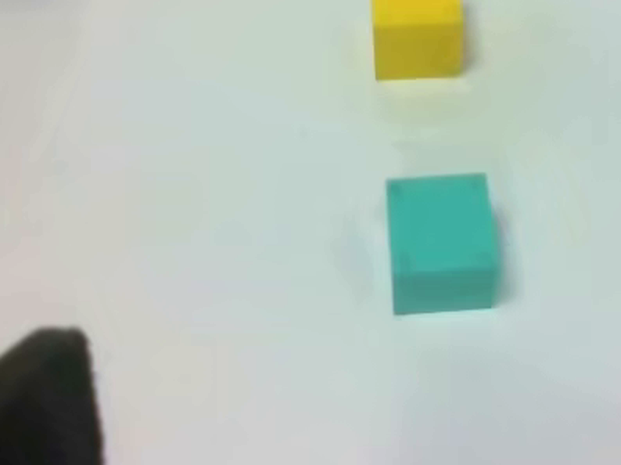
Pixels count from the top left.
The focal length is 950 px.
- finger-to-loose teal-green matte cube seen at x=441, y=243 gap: 227 mm
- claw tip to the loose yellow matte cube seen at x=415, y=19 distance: 297 mm
